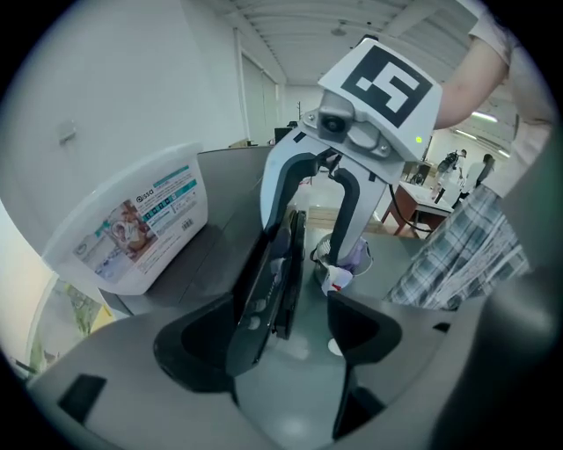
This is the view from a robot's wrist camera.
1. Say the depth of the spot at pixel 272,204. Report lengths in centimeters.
around 14.2 cm
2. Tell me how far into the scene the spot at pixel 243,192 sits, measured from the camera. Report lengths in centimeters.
around 21.7 cm
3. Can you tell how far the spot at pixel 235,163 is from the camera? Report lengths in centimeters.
around 34.3 cm
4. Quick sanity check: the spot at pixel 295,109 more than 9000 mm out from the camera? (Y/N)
N
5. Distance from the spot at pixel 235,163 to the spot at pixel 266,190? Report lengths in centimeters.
around 27.0 cm
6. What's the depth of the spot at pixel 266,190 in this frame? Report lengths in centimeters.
around 14.2 cm
